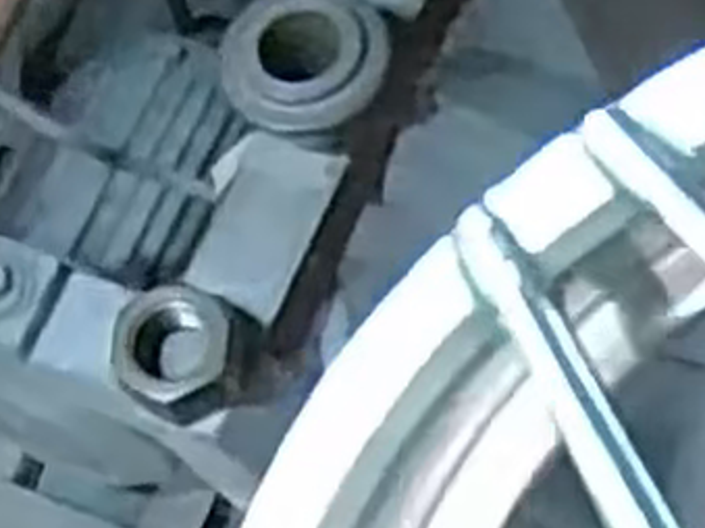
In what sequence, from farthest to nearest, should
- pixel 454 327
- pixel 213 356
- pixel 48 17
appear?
1. pixel 48 17
2. pixel 213 356
3. pixel 454 327

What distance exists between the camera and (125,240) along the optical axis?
42.89 inches

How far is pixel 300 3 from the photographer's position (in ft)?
2.31

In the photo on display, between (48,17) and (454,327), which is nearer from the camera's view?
(454,327)

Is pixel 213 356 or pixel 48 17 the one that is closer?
pixel 213 356

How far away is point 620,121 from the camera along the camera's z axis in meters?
0.42

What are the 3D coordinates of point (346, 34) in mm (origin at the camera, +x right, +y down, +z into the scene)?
(-3, -98, 697)

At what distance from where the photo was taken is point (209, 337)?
67.4 cm

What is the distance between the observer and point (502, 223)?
0.44m

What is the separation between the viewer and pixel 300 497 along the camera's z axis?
0.46m

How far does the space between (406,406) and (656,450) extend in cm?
7.5

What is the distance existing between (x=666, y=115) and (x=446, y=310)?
7.7 cm

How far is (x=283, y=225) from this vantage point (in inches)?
28.77

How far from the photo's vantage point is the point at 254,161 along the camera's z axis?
732 mm

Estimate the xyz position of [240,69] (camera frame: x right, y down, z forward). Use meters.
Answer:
(-0.048, -0.084, 0.706)

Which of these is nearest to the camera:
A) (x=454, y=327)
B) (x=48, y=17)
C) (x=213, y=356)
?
(x=454, y=327)

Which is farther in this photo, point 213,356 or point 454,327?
point 213,356

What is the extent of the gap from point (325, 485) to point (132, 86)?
2.308 feet

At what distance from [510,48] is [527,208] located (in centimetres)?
89.4

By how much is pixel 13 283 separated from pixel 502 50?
0.69m

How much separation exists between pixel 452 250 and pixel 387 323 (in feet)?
0.09

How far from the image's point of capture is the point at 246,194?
0.73 m

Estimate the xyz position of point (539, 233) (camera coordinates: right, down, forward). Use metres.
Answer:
(0.048, -0.008, 0.433)
